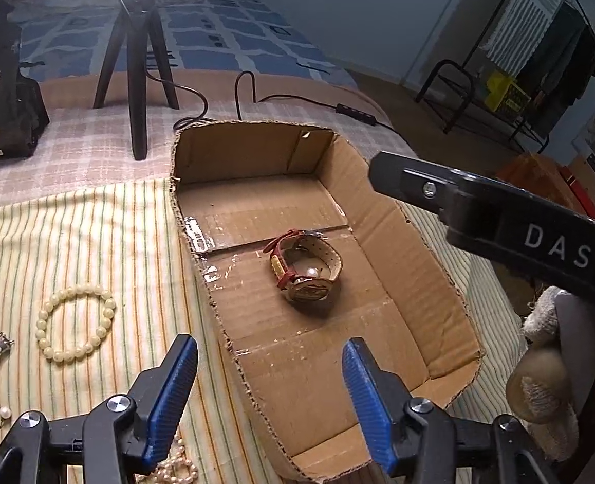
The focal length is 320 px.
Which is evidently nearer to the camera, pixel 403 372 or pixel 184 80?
pixel 403 372

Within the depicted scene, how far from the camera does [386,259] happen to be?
282mm

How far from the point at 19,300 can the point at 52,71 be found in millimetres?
443

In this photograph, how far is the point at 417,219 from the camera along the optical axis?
36.9cm

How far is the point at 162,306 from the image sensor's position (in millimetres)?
207

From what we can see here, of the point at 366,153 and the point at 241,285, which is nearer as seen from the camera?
the point at 241,285

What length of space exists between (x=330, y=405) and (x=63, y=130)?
0.392m

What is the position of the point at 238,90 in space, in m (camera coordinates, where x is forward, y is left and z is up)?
(0.433, 0.083, 0.228)

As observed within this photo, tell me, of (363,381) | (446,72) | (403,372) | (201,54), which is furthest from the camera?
(446,72)

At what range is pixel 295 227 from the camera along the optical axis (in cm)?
28.7

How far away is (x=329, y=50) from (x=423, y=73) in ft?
2.518

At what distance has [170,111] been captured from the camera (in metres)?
0.358

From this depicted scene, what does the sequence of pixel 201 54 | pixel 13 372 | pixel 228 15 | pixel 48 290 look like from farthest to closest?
pixel 228 15
pixel 201 54
pixel 48 290
pixel 13 372

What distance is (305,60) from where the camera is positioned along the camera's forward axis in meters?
0.673

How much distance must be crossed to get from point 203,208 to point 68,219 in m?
0.121

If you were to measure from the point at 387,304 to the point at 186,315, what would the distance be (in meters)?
0.169

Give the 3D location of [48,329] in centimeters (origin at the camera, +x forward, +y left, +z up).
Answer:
(16.3, 17.1, -5.8)

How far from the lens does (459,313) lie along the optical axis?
8.76 inches

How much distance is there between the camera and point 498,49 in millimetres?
1340

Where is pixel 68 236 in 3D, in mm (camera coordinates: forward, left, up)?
(206, 183, 7)

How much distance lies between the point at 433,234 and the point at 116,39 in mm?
427

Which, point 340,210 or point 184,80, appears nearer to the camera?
point 340,210

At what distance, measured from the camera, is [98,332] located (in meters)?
0.176
